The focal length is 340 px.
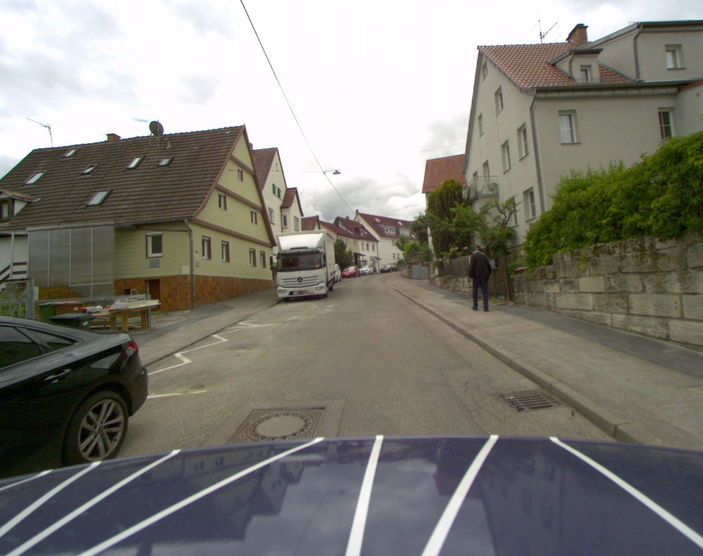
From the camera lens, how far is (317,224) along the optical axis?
4490 centimetres

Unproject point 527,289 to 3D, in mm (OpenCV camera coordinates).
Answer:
(4555, 288, 8332)

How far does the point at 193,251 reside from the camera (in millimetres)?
16559

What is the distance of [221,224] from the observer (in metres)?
18.9

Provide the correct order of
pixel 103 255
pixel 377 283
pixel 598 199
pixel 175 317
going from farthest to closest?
1. pixel 377 283
2. pixel 103 255
3. pixel 175 317
4. pixel 598 199

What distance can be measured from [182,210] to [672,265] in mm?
17773

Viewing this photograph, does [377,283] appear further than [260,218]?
Yes

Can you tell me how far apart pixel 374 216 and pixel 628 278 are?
68967mm

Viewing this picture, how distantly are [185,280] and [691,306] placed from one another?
55.8 ft

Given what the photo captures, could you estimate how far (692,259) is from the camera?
12.8 feet

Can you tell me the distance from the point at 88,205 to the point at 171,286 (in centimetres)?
673

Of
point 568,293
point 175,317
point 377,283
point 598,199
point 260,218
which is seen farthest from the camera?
point 377,283

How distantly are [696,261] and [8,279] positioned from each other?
22928 millimetres

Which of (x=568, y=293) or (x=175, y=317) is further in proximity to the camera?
(x=175, y=317)

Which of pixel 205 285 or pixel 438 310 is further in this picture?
pixel 205 285

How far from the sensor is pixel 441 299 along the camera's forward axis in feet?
43.1

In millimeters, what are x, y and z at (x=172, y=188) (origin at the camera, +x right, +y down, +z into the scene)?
(-9507, -4840, 19030)

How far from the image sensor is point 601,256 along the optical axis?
5491 millimetres

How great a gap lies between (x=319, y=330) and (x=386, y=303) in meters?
5.54

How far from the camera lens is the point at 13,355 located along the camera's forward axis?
9.08 feet

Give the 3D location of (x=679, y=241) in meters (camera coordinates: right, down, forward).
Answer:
(4.28, -0.47, 4.03)

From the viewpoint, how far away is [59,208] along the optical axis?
18.7 metres

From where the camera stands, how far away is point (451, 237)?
17.3m
